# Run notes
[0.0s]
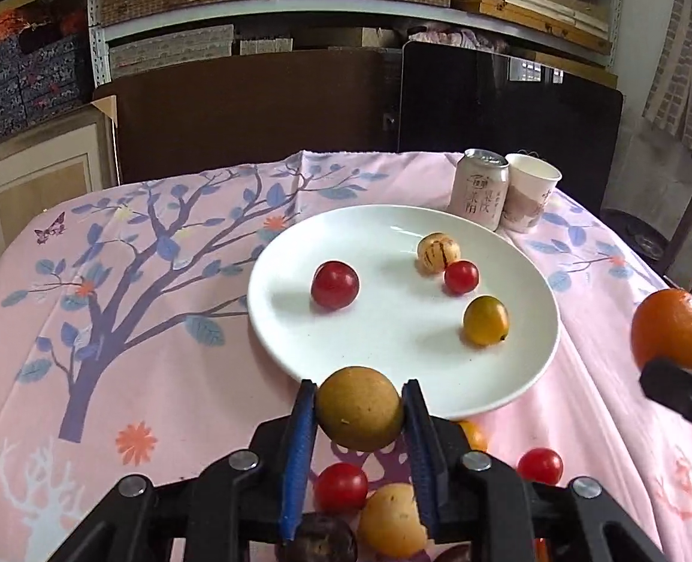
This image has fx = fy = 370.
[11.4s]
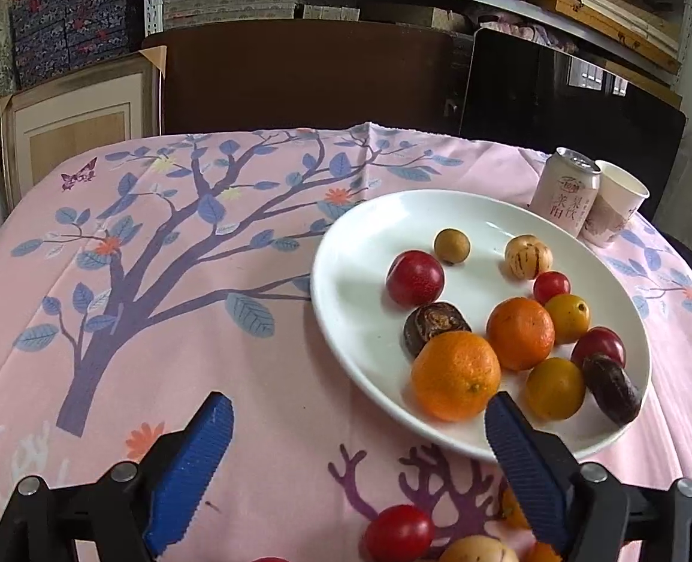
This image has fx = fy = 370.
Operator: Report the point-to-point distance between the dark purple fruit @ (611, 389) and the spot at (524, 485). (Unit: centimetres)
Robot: About 12.3 cm.
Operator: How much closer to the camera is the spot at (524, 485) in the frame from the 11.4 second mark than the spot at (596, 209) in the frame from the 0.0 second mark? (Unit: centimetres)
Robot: 120.8 cm.
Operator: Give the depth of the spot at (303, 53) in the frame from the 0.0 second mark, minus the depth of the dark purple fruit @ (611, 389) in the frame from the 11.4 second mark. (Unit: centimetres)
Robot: 76.5 cm.
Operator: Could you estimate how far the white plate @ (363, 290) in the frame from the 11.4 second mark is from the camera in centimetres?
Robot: About 25.6 cm.
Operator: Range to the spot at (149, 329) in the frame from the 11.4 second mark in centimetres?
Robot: About 22.3 cm.
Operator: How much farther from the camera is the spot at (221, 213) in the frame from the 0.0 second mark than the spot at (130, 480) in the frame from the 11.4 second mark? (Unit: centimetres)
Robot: 36.7 cm.
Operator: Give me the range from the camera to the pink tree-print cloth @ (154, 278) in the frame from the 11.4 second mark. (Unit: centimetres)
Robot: About 25.8 cm.
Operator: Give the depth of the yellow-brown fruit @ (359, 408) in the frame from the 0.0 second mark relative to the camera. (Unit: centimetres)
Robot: About 10.2 cm.
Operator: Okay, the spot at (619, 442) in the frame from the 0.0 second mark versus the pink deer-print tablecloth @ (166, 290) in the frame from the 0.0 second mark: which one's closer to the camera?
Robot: The spot at (619, 442) in the frame from the 0.0 second mark.
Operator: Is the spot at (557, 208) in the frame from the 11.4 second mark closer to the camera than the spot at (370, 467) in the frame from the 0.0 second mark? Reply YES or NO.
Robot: NO.
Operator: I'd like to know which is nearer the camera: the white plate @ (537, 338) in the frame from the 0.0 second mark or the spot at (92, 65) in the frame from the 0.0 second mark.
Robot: The white plate @ (537, 338) in the frame from the 0.0 second mark.
